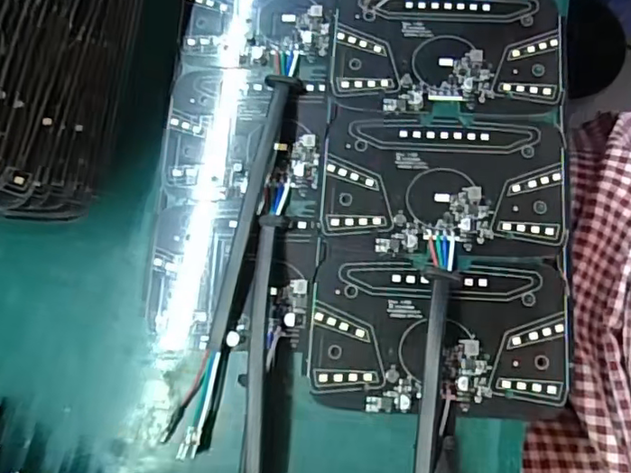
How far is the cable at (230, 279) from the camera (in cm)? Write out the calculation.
Opposite edges: (300, 56), (184, 454)
True size ~ 22.0 cm
Size in the image = sqrt((300 - 184)**2 + (454 - 56)**2) = 415 px
Focal length ~ 570 px
Distance from the camera = focal length * true size / size in the image = 570 * 22.0 / 415 = 30.2 cm
